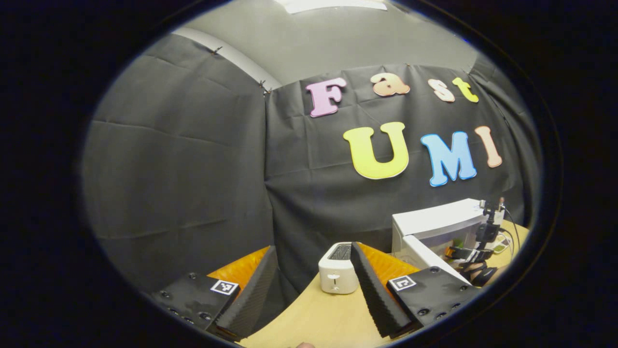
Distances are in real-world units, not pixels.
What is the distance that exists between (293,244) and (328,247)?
208 mm

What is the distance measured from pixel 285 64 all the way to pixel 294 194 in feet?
7.82

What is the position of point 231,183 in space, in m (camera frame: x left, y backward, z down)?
(0.371, -0.672, 0.036)

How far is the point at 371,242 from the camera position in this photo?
2.320ft

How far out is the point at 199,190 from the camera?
0.51m

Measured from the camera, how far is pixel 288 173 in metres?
0.89

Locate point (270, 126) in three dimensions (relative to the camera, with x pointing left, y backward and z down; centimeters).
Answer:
(27.2, -100.2, -39.9)

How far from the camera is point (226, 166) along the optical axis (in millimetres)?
663

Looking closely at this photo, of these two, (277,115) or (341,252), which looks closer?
(341,252)

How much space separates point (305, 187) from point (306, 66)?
2.35m

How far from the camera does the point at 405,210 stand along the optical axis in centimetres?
67.2

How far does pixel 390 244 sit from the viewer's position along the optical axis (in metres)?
0.67

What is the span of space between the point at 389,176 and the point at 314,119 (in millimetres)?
600

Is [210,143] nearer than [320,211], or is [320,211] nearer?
[210,143]

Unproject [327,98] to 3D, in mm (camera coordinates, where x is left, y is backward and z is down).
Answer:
(-122, -942, -619)

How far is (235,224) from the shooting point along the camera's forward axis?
24.45 inches

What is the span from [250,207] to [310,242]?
15.98 inches

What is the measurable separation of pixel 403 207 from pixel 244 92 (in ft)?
4.24

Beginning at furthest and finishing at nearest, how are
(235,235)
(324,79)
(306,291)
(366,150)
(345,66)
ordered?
(345,66)
(324,79)
(366,150)
(235,235)
(306,291)

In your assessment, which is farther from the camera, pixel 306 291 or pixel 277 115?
pixel 277 115

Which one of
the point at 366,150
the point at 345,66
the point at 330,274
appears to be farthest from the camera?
the point at 345,66

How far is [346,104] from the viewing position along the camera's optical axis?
0.88 metres

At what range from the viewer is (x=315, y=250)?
2.664ft
